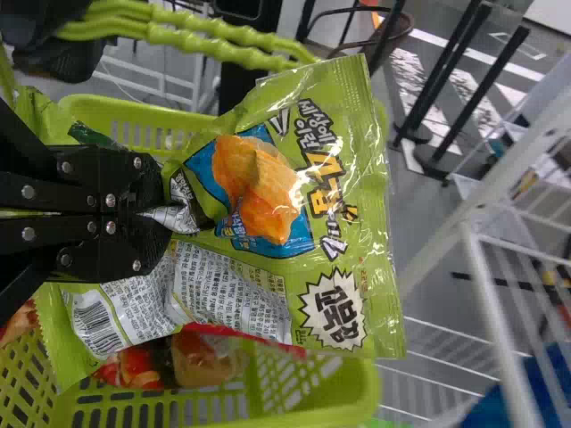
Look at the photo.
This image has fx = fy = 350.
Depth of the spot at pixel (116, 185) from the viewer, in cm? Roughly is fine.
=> 13 centimeters
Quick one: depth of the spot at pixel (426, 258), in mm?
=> 348 millimeters
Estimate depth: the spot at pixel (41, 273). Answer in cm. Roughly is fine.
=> 11 centimeters
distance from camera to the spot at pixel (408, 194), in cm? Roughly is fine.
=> 208 centimeters
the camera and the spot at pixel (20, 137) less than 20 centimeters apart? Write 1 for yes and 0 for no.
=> 1
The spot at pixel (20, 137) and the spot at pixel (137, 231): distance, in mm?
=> 53 millimeters
